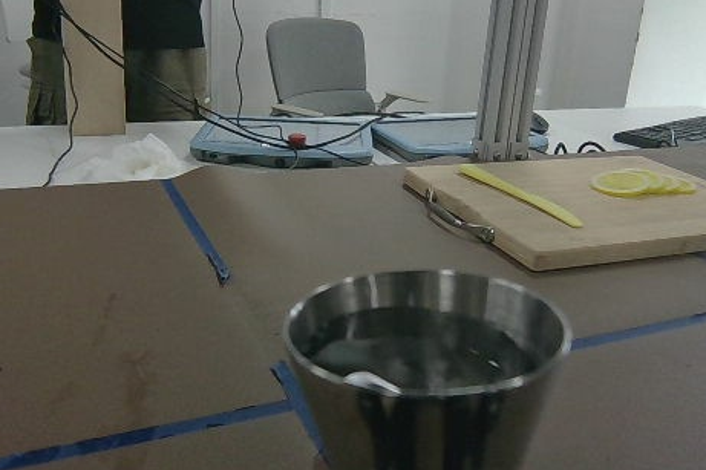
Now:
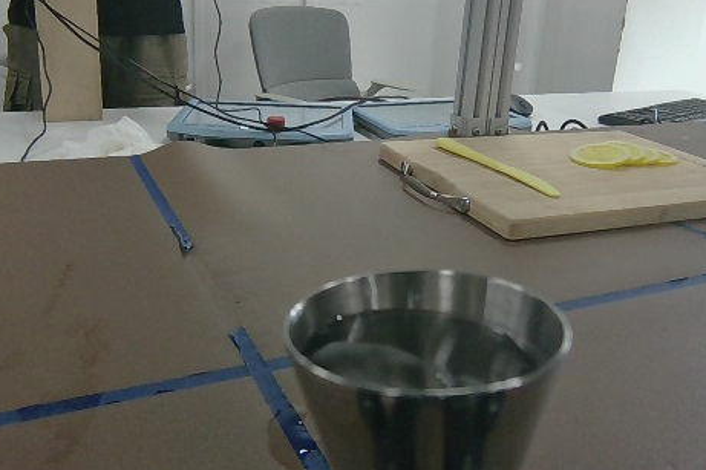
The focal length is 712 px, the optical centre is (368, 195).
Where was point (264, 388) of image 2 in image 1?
[307, 423]
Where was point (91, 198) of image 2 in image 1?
[127, 224]
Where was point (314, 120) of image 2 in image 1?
[334, 137]
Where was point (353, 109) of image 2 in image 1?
[371, 126]
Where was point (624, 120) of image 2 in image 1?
[640, 139]
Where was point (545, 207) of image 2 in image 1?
[569, 238]
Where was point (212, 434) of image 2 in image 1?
[261, 469]
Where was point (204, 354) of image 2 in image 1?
[248, 388]
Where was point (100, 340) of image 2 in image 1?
[148, 373]
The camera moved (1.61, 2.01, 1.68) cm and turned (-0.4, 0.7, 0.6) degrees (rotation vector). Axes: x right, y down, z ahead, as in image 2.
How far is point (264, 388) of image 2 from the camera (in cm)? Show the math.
Same point in image 1: (307, 423)
Lens distortion: small
With the camera's turn undone = (307, 423) rotated by (0.4, -0.7, -0.6) degrees = (301, 418)
Shift in x = 301 − 264 = 37 px
Pixels from centre = 301 − 368 = -67 px
Depth = (focal length × move right − pixels from centre × move ahead) ÷ shift = (712 × 1.61 − (-67) × 1.68) ÷ 37 = (1146.32 − (-112.56)) ÷ 37 = 1258.88 ÷ 37 = 34.0 cm
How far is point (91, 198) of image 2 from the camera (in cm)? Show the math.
Same point in image 1: (127, 224)
Lens distortion: small
With the camera's turn undone = (127, 224) rotated by (0.4, -0.7, -0.6) degrees = (118, 222)
Shift in x = 118 − 91 = 27 px
Pixels from centre = 118 − 368 = -250 px
Depth = (focal length × move right − pixels from centre × move ahead) ÷ shift = (712 × 1.61 − (-250) × 1.68) ÷ 27 = (1146.32 − (-420)) ÷ 27 = 1566.32 ÷ 27 = 58.0 cm
